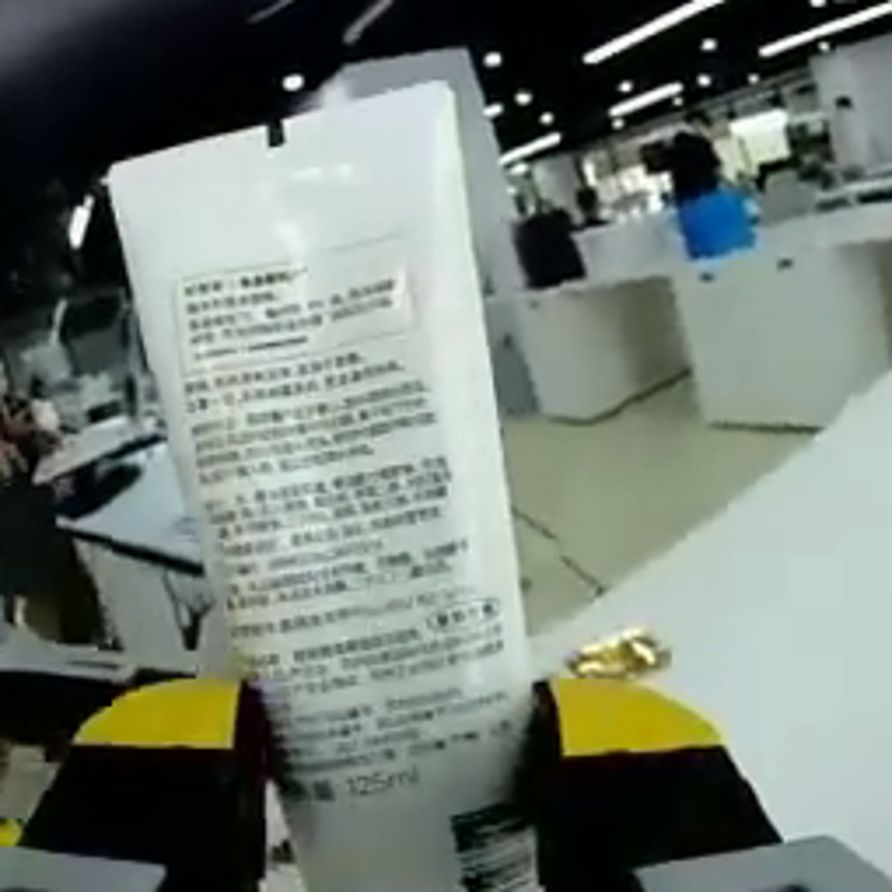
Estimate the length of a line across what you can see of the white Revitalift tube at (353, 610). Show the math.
True size ≈ 4.1 cm
Opposite edges: (232, 638), (516, 574)
Size in the image = √((516 − 232)² + (638 − 574)²) = 291 px
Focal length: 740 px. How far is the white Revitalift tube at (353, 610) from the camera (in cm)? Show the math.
Distance from the camera = focal length × true size / size in the image = 740 × 4.1 / 291 = 10.4 cm
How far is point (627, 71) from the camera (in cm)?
513.2
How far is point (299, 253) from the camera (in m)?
0.095
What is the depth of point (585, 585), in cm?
210.0
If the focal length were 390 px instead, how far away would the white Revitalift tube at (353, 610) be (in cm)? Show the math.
Distance from the camera = focal length × true size / size in the image = 390 × 4.1 / 291 = 5.5 cm
